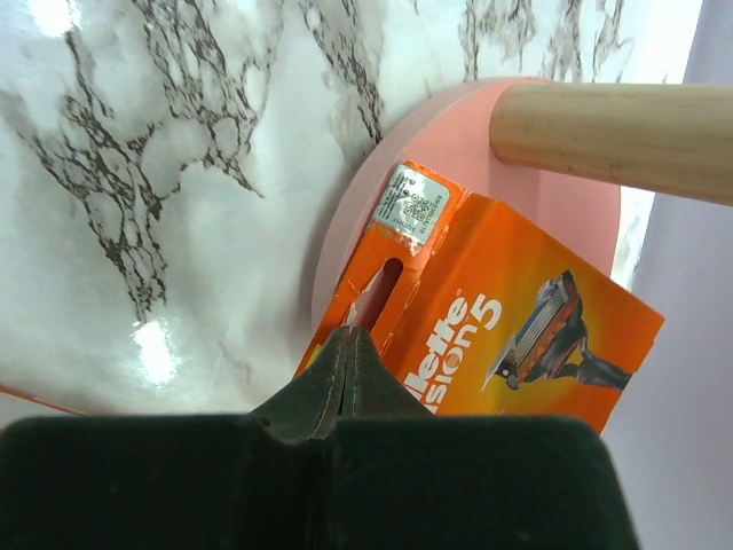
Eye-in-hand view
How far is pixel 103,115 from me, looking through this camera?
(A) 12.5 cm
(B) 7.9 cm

A

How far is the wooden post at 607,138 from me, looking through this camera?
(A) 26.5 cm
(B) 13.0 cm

B

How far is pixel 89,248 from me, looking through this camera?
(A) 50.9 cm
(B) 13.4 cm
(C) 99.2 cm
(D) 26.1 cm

B

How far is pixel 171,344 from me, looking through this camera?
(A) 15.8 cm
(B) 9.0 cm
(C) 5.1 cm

A

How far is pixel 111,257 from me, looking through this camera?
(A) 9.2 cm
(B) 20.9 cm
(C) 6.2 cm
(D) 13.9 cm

D

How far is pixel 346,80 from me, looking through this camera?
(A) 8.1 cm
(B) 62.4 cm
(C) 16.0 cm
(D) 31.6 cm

C

